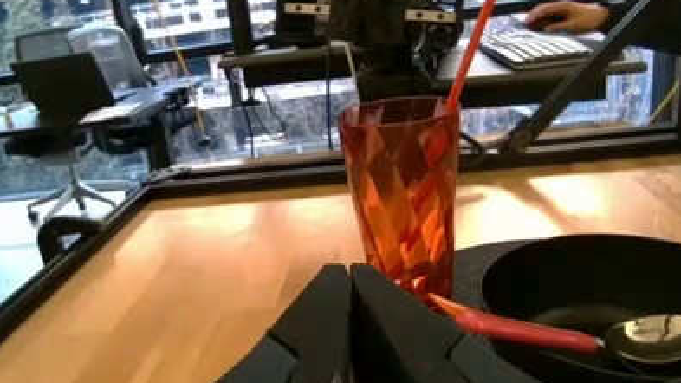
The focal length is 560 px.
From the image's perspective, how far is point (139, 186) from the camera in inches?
31.22

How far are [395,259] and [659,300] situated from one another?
0.183 meters

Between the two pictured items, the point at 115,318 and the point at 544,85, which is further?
the point at 544,85

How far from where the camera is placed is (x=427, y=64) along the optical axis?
2.360ft

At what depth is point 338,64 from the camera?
1.063 m

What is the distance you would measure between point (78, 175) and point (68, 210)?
1.012 feet

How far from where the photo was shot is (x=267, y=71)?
1.127 metres

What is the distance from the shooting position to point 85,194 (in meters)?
3.107

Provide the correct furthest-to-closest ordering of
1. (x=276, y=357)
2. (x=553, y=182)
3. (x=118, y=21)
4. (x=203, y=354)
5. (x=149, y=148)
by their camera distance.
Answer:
(x=118, y=21), (x=149, y=148), (x=553, y=182), (x=203, y=354), (x=276, y=357)

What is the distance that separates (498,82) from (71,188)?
279.7cm

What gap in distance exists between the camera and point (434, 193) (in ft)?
1.365

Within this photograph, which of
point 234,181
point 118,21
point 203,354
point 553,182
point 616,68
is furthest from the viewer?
point 118,21

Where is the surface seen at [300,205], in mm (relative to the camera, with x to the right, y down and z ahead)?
(-52, 18, 710)

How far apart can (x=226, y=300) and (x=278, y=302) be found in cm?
5.0

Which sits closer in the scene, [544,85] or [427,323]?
[427,323]

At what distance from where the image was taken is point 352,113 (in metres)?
0.436

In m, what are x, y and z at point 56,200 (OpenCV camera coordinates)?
(-1.697, 0.052, 3.206)

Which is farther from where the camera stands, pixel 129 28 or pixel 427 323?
pixel 129 28

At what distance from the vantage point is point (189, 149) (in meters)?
2.996

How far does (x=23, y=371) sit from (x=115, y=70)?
104.82 inches

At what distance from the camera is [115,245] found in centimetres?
64.4

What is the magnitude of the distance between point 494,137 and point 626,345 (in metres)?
0.481

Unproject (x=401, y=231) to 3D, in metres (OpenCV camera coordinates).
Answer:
(0.044, 0.030, 0.427)
